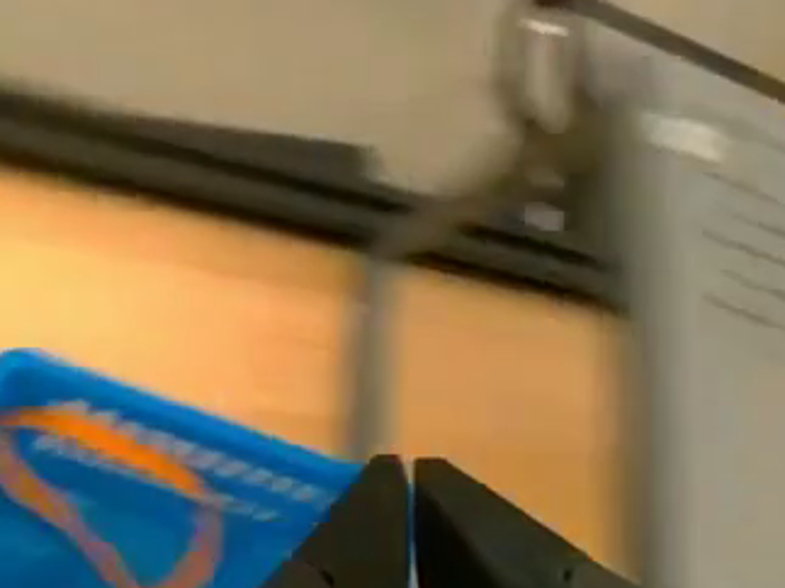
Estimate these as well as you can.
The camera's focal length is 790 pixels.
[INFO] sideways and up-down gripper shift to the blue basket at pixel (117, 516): left by 2.9 inches, down by 2.7 inches
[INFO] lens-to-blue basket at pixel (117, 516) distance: 8.9 inches
